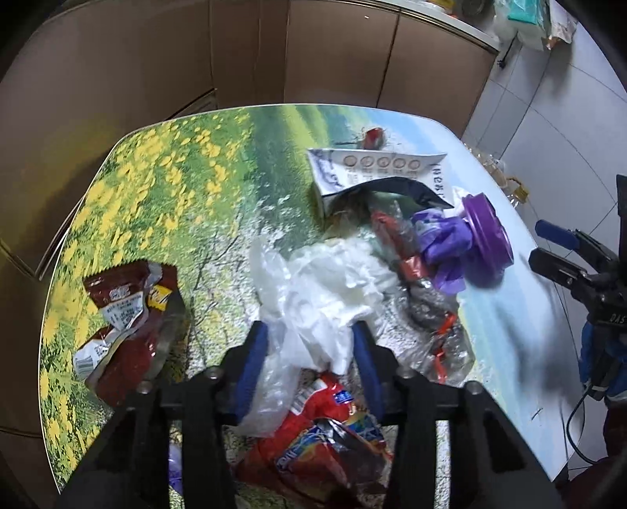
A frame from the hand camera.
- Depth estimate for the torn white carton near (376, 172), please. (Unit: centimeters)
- 18.3 cm.
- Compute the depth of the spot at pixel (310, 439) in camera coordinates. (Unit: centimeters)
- 8.6 cm.
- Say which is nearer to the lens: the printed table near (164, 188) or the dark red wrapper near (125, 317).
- The dark red wrapper.
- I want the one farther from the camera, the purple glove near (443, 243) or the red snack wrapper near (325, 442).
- The purple glove.
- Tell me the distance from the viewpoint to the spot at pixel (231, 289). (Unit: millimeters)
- 156 mm.
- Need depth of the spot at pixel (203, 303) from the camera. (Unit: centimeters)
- 14.9 cm.
